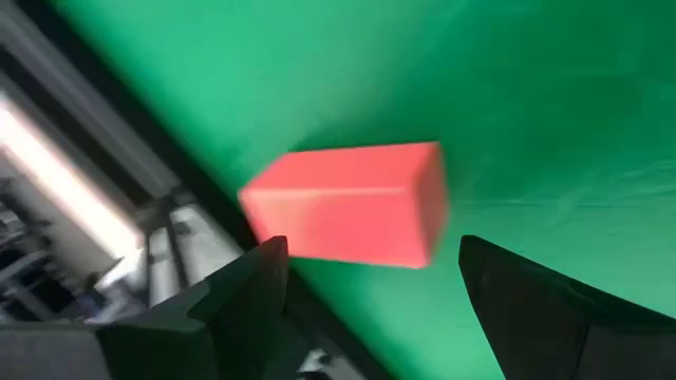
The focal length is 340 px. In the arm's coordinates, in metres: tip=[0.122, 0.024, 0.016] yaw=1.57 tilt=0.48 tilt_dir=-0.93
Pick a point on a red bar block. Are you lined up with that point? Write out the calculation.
Red bar block: pixel (343, 206)
Going straight down, the gripper lands at: (372, 253)
Gap right in the image ~ -0.009 m
Gap up in the image ~ 0.017 m
Image right, in the arm's axes = (cos(yaw), sin(yaw)) = (cos(1.57), sin(1.57)) = (0.001, 1.000)
Image up, in the arm's axes = (-sin(yaw), cos(yaw)) = (-1.000, 0.001)
Move = gap right * image right + gap up * image up = -0.009 * (0.001, 1.000) + 0.017 * (-1.000, 0.001) = (-0.017, -0.009) m
Target = tip + move = (0.122, 0.024) + (-0.017, -0.009) = (0.105, 0.015) m
Length of the move = sqrt((-0.017)**2 + (-0.009)**2) = 0.019 m
Lined up (within 0.02 m)? 0.019 < 0.02, so yes
